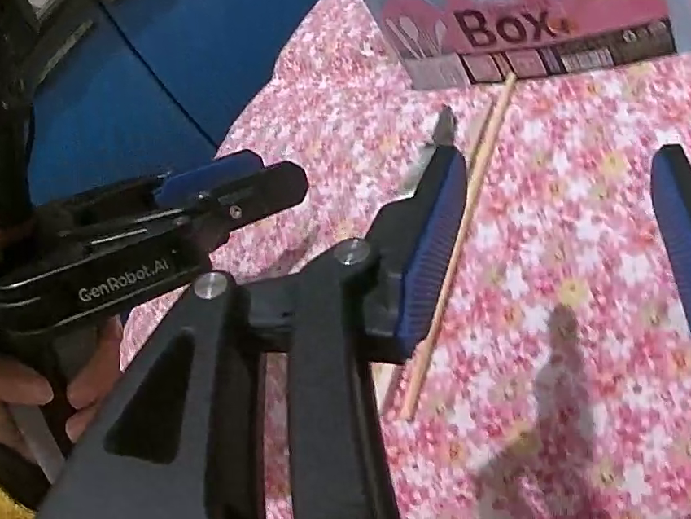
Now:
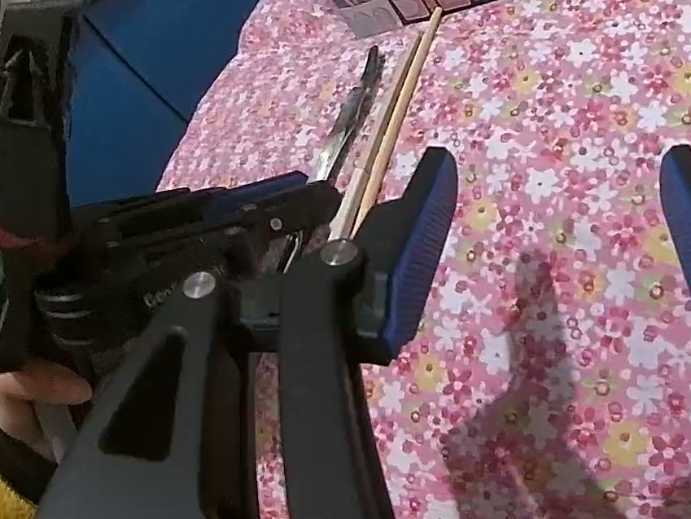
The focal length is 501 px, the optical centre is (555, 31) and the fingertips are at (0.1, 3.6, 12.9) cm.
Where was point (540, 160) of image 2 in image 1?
[631, 245]
